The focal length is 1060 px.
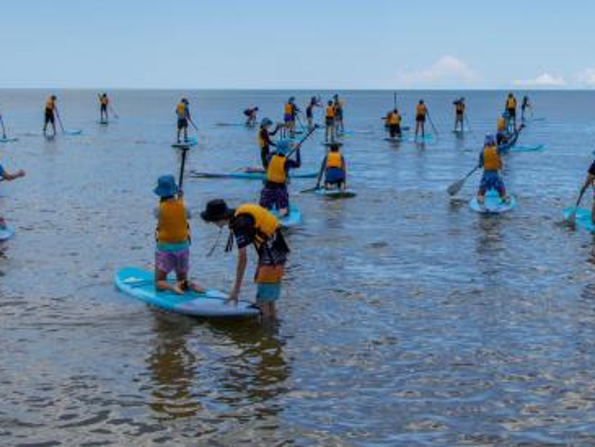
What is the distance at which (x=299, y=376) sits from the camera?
10.2 m

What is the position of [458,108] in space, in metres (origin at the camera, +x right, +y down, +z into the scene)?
(8.33, -5.93, 54.65)

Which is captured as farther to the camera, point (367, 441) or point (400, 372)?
point (400, 372)

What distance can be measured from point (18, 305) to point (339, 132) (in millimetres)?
42874

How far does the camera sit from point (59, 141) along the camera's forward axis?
4891 centimetres

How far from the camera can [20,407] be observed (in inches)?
364

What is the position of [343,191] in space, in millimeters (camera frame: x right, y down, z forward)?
(1090, -758, 25289)

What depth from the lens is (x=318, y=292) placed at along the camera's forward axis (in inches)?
552

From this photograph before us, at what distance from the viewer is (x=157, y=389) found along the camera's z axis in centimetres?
975

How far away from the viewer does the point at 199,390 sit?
9.66 metres

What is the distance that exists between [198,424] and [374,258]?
8.31m

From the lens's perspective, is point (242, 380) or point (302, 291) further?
point (302, 291)

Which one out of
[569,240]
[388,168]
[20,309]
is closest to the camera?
[20,309]

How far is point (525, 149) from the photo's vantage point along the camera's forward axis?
1643 inches

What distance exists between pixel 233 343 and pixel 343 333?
1325mm

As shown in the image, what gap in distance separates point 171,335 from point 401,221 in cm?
1034

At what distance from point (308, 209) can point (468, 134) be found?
1396 inches

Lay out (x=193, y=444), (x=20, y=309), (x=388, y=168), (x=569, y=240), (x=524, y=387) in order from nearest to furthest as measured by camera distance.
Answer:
(x=193, y=444)
(x=524, y=387)
(x=20, y=309)
(x=569, y=240)
(x=388, y=168)

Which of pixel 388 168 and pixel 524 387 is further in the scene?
pixel 388 168

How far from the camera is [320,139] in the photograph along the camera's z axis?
5230 cm

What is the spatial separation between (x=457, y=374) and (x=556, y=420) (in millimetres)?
1479

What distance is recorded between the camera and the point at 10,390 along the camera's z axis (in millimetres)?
9687

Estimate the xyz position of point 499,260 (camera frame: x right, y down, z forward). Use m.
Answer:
(3.18, 0.58, 16.63)
